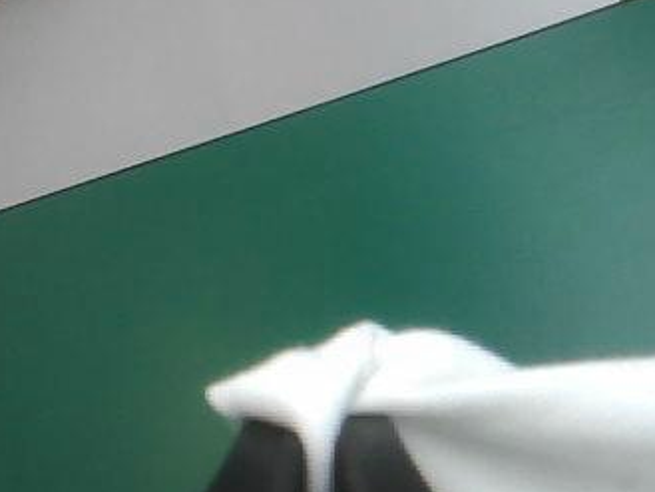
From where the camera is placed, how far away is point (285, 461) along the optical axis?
100 mm

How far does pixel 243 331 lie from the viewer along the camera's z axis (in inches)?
17.75

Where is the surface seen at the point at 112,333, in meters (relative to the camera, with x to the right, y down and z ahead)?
(-0.104, 0.042, 0.478)

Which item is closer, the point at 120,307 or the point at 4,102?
the point at 120,307

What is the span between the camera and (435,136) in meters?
0.47

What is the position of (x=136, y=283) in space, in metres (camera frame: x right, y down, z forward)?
(-0.095, 0.019, 0.490)

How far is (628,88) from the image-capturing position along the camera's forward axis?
0.45 metres

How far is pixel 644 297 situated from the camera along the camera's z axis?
393 millimetres

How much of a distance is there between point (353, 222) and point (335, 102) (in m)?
0.08

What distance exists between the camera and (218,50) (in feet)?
5.80

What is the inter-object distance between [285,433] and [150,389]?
0.36 meters

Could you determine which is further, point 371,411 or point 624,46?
point 624,46

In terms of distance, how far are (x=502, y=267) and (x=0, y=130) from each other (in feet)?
5.36

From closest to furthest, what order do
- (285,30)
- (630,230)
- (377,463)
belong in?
(377,463) → (630,230) → (285,30)

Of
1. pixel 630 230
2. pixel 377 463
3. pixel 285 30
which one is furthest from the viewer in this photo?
pixel 285 30

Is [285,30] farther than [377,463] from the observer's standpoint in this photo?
Yes

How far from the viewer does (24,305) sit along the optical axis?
50.8 centimetres

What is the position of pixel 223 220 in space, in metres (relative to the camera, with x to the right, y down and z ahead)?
(-0.052, -0.013, 0.492)

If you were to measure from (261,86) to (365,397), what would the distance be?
62.98 inches

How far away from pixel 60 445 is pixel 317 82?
4.088ft

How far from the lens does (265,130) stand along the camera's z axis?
51.4cm

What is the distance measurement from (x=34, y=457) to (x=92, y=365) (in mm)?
48

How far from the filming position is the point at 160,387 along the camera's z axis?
1.480ft
